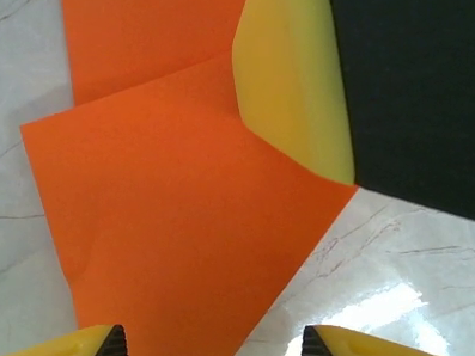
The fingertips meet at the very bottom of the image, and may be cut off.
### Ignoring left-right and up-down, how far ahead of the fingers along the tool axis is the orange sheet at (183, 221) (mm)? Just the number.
29

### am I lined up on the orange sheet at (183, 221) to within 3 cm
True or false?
True

